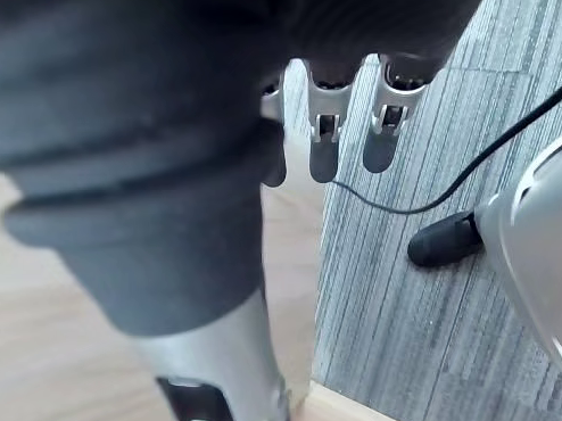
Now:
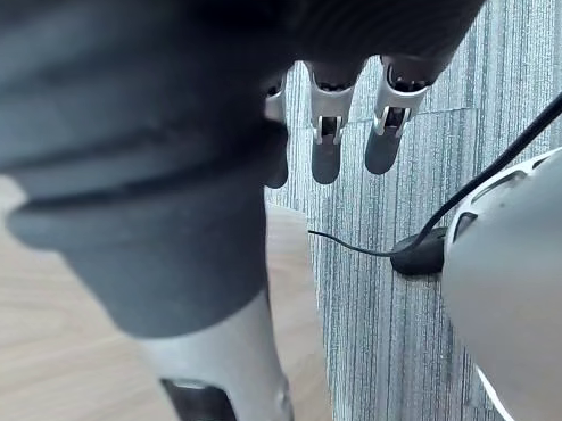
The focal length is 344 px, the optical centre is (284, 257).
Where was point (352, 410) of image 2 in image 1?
[331, 357]
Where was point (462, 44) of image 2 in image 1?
[533, 1]
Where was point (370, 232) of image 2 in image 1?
[388, 187]
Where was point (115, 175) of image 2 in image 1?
on the gripper
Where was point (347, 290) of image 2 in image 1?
[352, 242]
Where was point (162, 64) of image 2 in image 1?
on the gripper
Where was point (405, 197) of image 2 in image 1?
[433, 157]
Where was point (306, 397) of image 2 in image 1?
[292, 334]
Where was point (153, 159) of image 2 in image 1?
on the gripper
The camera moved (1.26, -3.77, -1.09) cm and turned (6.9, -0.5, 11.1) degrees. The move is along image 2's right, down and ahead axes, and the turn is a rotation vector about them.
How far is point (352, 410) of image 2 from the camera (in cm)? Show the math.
In image 1: (331, 357)
Lens distortion: small
With the camera's turn undone = (331, 357) rotated by (-6.9, 0.5, -11.1) degrees = (359, 392)
Shift in y = 392 - 410 = -18 px
Pixels from centre = 392 - 257 = 135 px
Depth = (focal length * move down - pixels from centre * move ahead) / shift = (344 * (-3.77) - 135 * (-1.09)) / (-18) = (-1296.88 - (-147.15)) / (-18) = -1149.73 / (-18) = 63.9 cm
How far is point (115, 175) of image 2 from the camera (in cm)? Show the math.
In image 1: it moves with the camera, so can't triangulate
Depth ~ 4.5 cm
